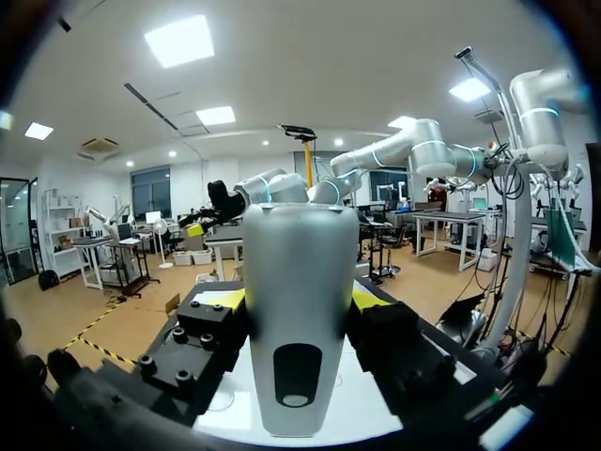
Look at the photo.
**Question:** Determine whether point (396,266) is positioned at a distance of less than 4 m from the camera. (yes/no)
**Answer:** Yes.

**Question:** which one closer to camera, point (244,175) or point (357,96)?
**Answer:** Point (357,96).

**Question:** Would you say point (292,148) or point (402,220) is farther from the camera?
**Answer:** Point (292,148).

